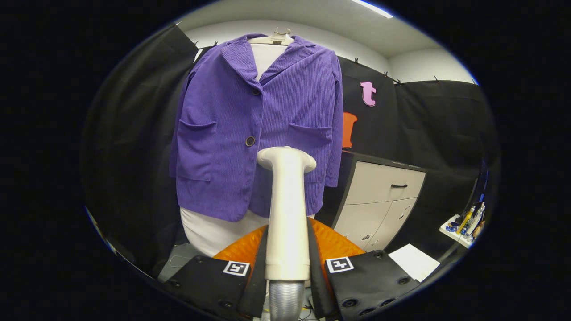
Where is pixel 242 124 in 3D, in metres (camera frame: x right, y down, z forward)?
(-0.096, -0.099, 0.280)

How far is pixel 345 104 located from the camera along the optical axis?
3.388 ft

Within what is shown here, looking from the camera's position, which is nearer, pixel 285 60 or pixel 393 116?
pixel 285 60

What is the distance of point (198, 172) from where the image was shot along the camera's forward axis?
27.9 centimetres

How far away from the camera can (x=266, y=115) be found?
0.280m

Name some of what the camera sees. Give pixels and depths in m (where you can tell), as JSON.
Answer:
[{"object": "garment steamer", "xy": [288, 210], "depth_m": 0.124}, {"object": "tray", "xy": [442, 227]}, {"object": "beige cabinet", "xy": [379, 201], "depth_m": 0.464}, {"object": "white sheet", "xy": [415, 261]}, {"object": "purple corduroy jacket", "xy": [232, 129], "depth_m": 0.281}, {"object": "silver ribbed hose", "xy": [286, 298]}]

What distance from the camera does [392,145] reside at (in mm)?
1149

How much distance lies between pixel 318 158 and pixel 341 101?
0.215 m

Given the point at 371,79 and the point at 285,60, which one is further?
the point at 371,79

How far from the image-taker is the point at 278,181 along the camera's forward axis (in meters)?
0.159

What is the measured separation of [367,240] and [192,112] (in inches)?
35.98

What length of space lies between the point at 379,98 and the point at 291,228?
1514 mm

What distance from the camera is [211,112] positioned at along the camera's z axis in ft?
0.887

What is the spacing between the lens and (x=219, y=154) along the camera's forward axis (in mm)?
284

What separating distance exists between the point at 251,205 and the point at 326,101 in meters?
0.329

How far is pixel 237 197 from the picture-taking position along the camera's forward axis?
29.0 centimetres

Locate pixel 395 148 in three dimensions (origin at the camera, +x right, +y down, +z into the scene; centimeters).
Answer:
(104.6, -20.0, 115.8)

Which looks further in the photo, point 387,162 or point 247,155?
point 387,162
